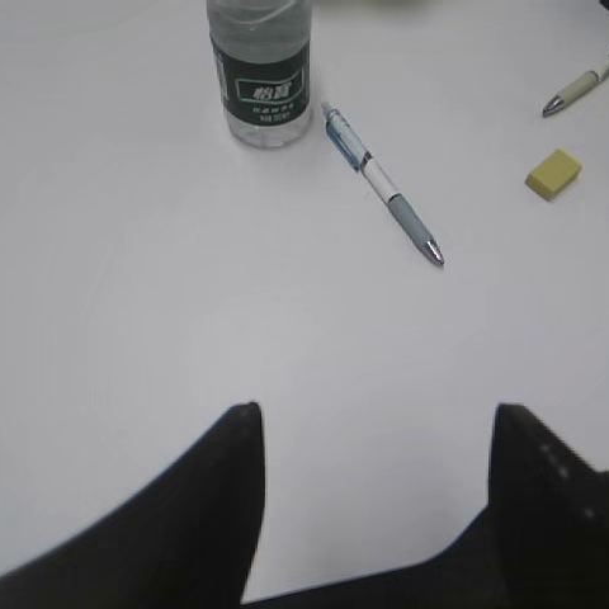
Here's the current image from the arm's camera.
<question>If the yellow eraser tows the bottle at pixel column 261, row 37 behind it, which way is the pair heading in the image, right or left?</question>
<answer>right</answer>
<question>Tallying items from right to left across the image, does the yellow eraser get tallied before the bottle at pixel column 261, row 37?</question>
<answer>yes</answer>
